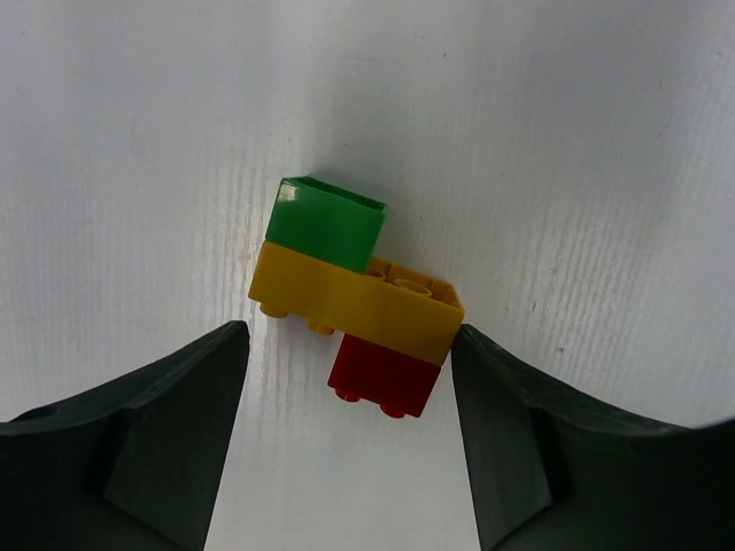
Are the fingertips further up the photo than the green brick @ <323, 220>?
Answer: No.
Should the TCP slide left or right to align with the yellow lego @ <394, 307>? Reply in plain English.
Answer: Right for the yellow lego @ <394, 307>.
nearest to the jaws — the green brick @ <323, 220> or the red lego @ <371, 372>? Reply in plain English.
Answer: The red lego, it's closer.
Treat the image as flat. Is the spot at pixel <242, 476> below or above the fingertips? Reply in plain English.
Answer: In the image, the spot at pixel <242, 476> is below the fingertips.
